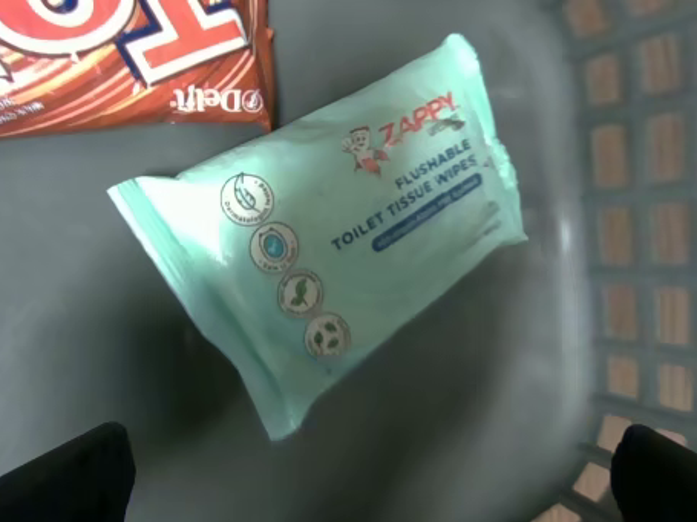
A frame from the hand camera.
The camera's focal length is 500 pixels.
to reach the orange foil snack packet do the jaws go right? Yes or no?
no
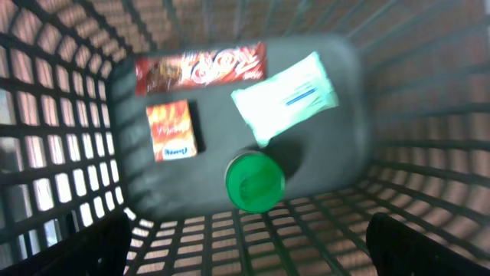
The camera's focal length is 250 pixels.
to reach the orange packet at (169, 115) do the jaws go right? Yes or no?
no
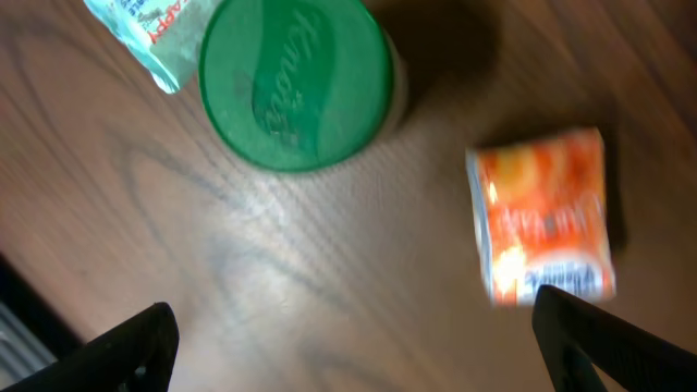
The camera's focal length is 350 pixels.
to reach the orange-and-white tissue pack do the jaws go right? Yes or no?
yes
